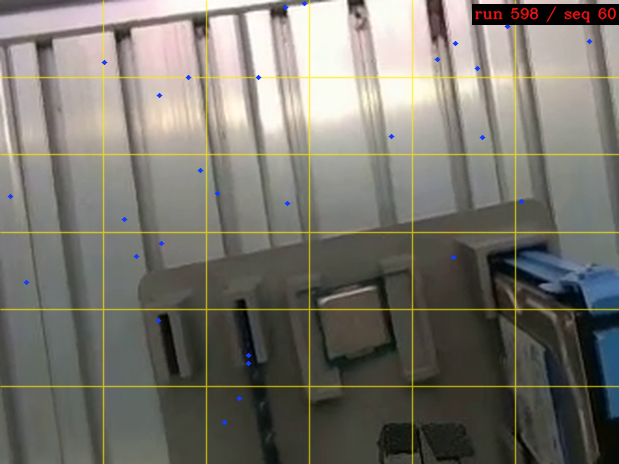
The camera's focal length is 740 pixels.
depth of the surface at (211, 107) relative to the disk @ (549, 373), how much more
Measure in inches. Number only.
4.8
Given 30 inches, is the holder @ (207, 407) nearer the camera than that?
yes
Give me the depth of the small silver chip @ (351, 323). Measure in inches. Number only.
14.2
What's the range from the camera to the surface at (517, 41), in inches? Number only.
14.7
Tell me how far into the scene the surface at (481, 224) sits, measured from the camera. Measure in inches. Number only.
14.3
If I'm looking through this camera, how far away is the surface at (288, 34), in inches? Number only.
14.8
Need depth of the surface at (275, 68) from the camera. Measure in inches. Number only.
14.8
